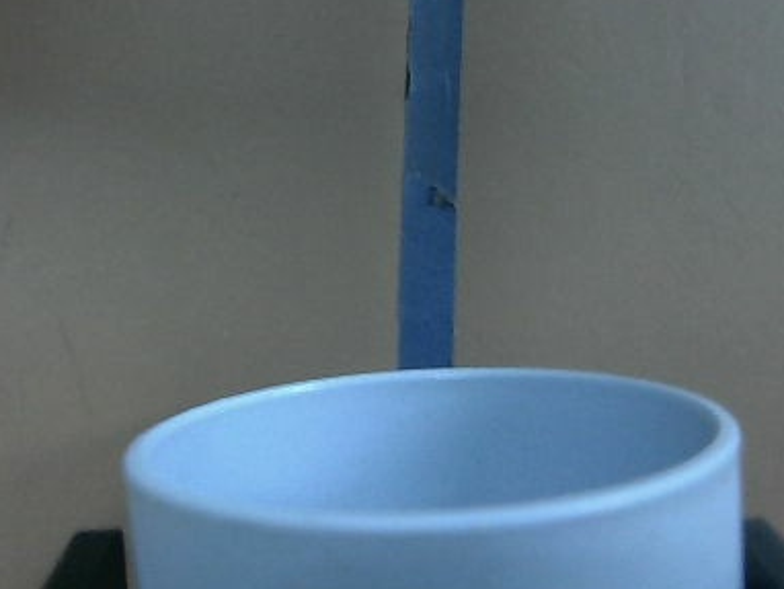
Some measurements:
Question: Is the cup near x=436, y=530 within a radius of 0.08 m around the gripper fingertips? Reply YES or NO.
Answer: YES

